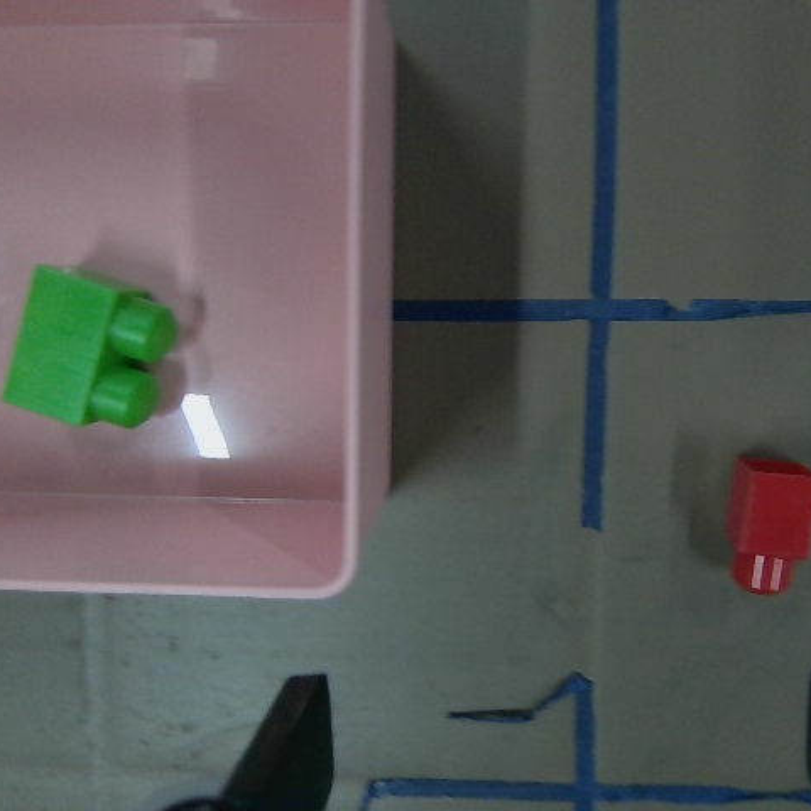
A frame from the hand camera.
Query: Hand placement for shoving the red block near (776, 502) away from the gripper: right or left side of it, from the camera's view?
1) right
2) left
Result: 2
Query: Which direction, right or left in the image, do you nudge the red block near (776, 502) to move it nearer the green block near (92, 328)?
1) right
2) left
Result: 2
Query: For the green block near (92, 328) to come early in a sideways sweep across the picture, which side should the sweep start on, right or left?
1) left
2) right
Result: 1
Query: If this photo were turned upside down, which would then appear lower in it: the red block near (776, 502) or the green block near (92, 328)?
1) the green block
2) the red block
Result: 1
